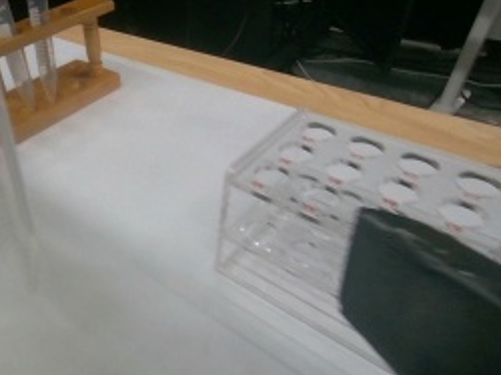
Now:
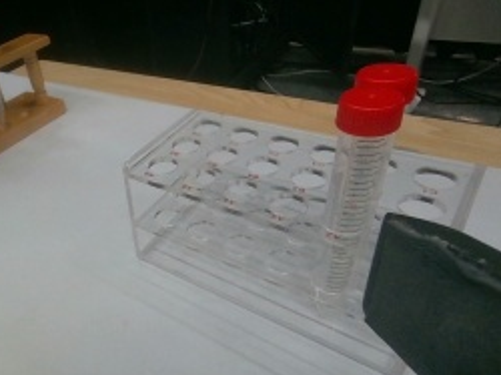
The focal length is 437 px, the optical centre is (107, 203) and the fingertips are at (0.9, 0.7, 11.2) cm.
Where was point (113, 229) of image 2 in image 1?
[184, 232]
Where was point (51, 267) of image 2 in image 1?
[114, 270]
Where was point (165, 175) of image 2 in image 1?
[276, 187]
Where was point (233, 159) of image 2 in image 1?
[356, 176]
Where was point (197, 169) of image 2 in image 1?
[312, 183]
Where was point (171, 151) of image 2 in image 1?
[280, 158]
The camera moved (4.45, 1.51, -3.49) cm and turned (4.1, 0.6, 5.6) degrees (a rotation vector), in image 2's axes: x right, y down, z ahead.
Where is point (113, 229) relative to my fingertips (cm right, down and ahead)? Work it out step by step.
In image 1: (184, 232)
Lens distortion: small
With the camera's turn undone = (184, 232) rotated by (-4.1, -0.6, -5.6) degrees = (184, 256)
Shift in x = 184 - 113 = 71 px
Pixels from centre = 184 - 107 = 77 px
Depth = (focal length * move right - pixels from centre * move ahead) / shift = (437 * 4.45 - 77 * (-3.49)) / 71 = (1944.65 - (-268.73)) / 71 = 2213.38 / 71 = 31.2 cm
Right of the camera = (x - centre x) * depth / focal length = (113 - 107) * 31.2 / 437 = 0.4 cm
Down from the camera = (y - centre y) * depth / focal length = (229 - 203) * 31.2 / 437 = 1.9 cm
Offset = (right, down, depth) - fingertips = (0.4, 1.9, 31.2) - (0.9, 0.7, 11.2) = (-0.5, 1.2, 20.0) cm
Would closing now pinch that exact spot? no
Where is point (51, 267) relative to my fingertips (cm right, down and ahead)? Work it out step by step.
In image 1: (114, 270)
Lens distortion: small
With the camera's turn undone = (114, 270) rotated by (-4.1, -0.6, -5.6) degrees = (118, 302)
Shift in x = 118 - 51 = 67 px
Pixels from centre = 118 - 107 = 11 px
Depth = (focal length * move right - pixels from centre * move ahead) / shift = (437 * 4.45 - 11 * (-3.49)) / 67 = (1944.65 - (-38.39)) / 67 = 1983.04 / 67 = 29.6 cm
Right of the camera = (x - centre x) * depth / focal length = (51 - 107) * 29.6 / 437 = -3.8 cm
Down from the camera = (y - centre y) * depth / focal length = (267 - 203) * 29.6 / 437 = 4.3 cm
Offset = (right, down, depth) - fingertips = (-3.8, 4.3, 29.6) - (0.9, 0.7, 11.2) = (-4.7, 3.6, 18.4) cm
Would closing now pinch that exact spot? no
